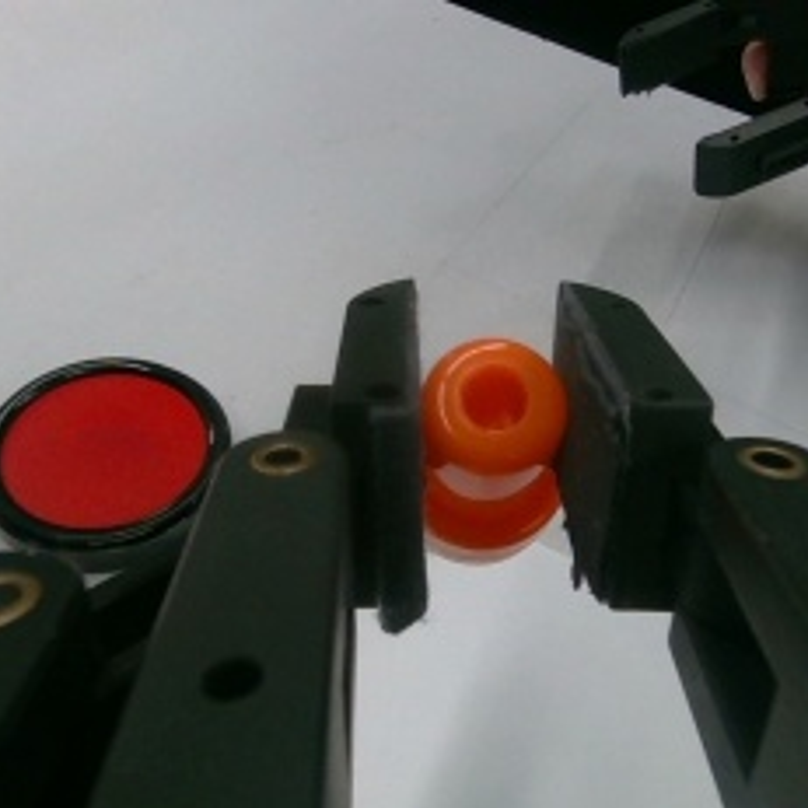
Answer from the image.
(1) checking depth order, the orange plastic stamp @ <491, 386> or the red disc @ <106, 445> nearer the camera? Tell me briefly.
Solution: Going with the orange plastic stamp.
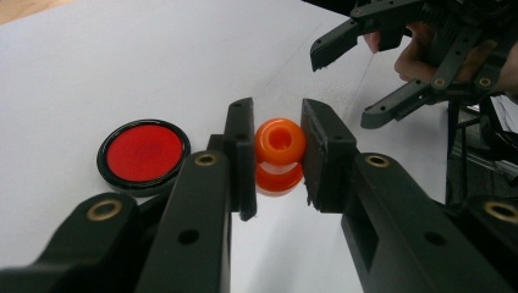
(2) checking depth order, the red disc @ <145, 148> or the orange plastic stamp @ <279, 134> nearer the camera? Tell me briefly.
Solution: Going with the orange plastic stamp.
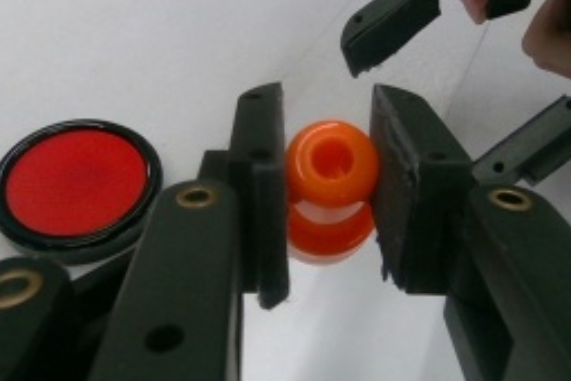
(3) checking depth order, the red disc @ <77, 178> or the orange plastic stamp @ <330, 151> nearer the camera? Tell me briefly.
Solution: Going with the orange plastic stamp.
